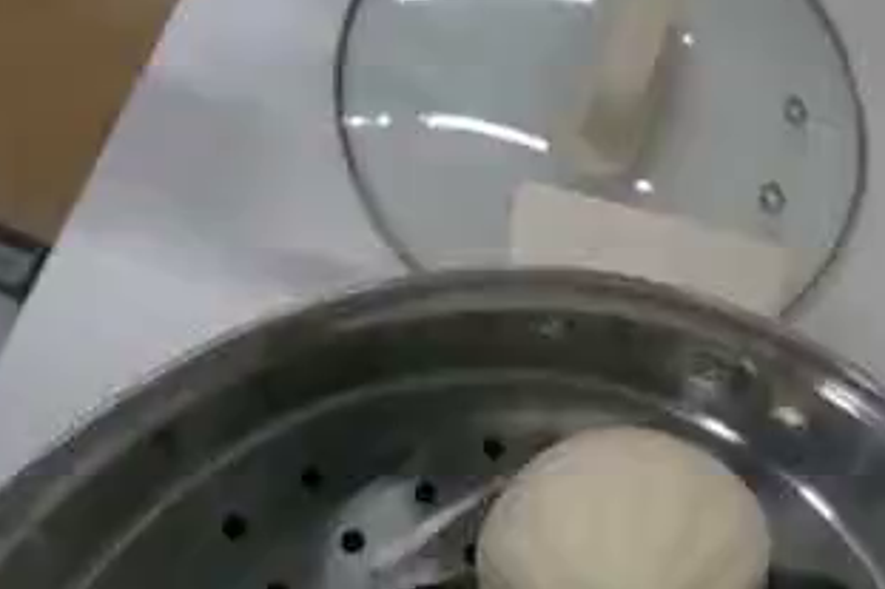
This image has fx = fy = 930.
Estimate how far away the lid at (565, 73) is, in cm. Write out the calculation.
Actual size ≈ 27.4 cm
Edge pixels: (341, 53), (857, 100)
Size in the image = √((857 − 341)² + (100 − 53)²) = 518 px
Distance from the camera = focal length × actual size ÷ size in the image = 930 × 27.4 ÷ 518 = 49.2 cm
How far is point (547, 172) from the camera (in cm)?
47.1
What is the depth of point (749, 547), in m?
0.195
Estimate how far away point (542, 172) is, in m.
0.471
